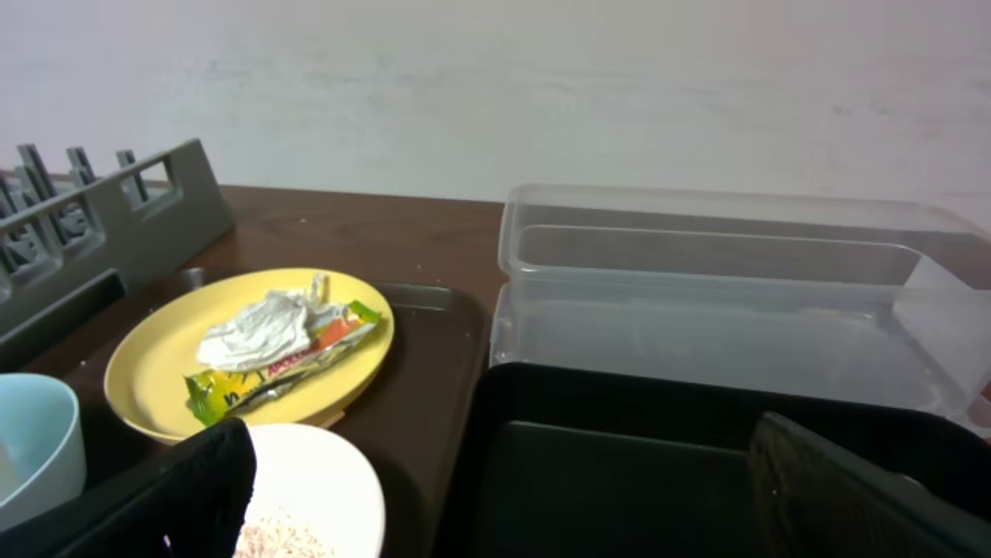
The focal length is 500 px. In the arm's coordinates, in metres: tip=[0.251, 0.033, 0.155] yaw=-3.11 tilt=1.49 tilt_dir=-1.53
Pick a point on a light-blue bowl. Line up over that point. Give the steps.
Light-blue bowl: pixel (39, 403)
Going straight down, the gripper lands: below the image
Error right in the image ~ -0.248 m
Error up in the image ~ 0.134 m
Image right, in the arm's axes = (cos(yaw), sin(yaw)) = (cos(-3.11), sin(-3.11)) = (-1.000, -0.032)
Image up, in the arm's axes = (-sin(yaw), cos(yaw)) = (0.032, -1.000)
Move = error right * image right + error up * image up = -0.248 * (-1.000, -0.032) + 0.134 * (0.032, -1.000) = (0.252, -0.126) m
Goal = tip + move = (0.251, 0.033) + (0.252, -0.126) = (0.503, -0.093) m
Distance to move = sqrt(0.252**2 + (-0.126)**2) = 0.282 m
Lined up before moving (within 0.02 m)? 0.282 >= 0.02, so no
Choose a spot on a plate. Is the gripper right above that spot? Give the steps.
Plate: pixel (152, 358)
Going straight down, the gripper lands: below the image
Error right in the image ~ -0.242 m
Error up in the image ~ 0.209 m
Image right, in the arm's axes = (cos(yaw), sin(yaw)) = (cos(-3.11), sin(-3.11)) = (-1.000, -0.032)
Image up, in the arm's axes = (-sin(yaw), cos(yaw)) = (0.032, -1.000)
Move = error right * image right + error up * image up = -0.242 * (-1.000, -0.032) + 0.209 * (0.032, -1.000) = (0.249, -0.201) m
Goal = tip + move = (0.251, 0.033) + (0.249, -0.201) = (0.500, -0.168) m
Distance to move = sqrt(0.249**2 + (-0.201)**2) = 0.320 m
Lined up (within 0.02 m)? 0.320 >= 0.02, so no
